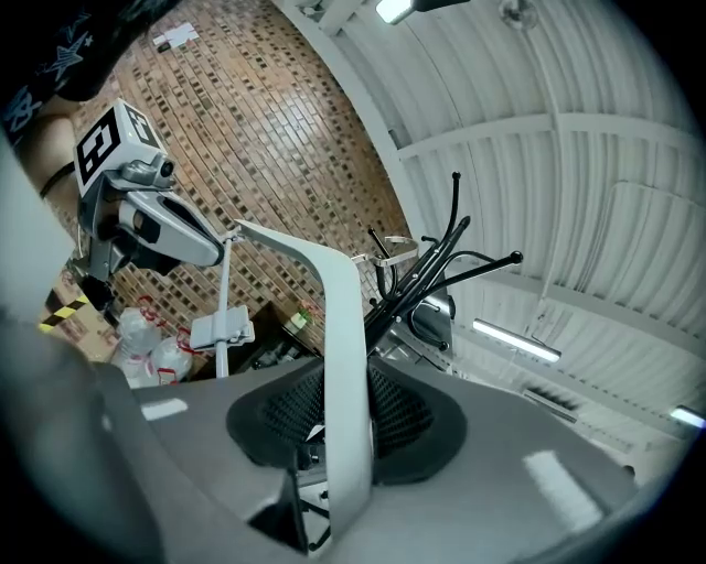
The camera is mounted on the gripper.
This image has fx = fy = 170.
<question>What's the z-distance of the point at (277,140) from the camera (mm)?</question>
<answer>804</answer>
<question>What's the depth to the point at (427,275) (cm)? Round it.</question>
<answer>35</answer>
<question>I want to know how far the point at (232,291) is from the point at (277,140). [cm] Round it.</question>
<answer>97</answer>
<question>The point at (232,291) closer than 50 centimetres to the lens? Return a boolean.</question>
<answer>false</answer>
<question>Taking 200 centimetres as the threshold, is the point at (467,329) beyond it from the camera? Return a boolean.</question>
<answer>true</answer>
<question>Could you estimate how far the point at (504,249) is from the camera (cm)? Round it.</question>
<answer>127</answer>
